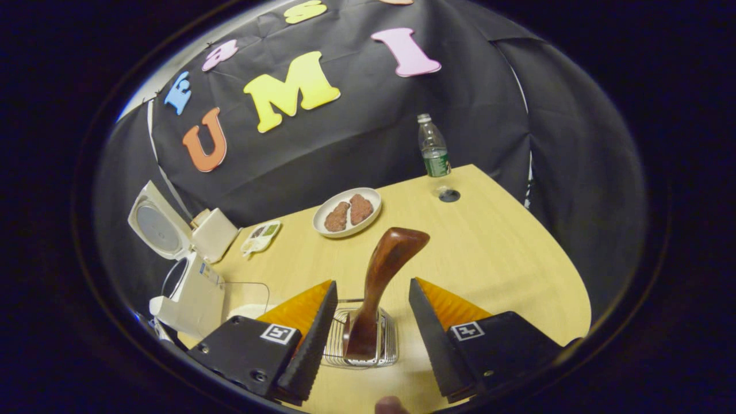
[INFO] the spot at pixel (412,211) camera distance: 41.7 cm
[INFO] line length the spot at pixel (364,152) to the spot at pixel (329,86): 31.3 cm
[INFO] depth diff the spot at pixel (364,152) - the spot at pixel (501,213): 31.6 cm
[INFO] the spot at pixel (439,79) or the spot at pixel (484,199) in front: the spot at pixel (484,199)
[INFO] the spot at pixel (484,199) / the spot at pixel (412,211) distance: 17.4 cm
[INFO] lens-to-spot at pixel (329,86) distance: 49.3 cm
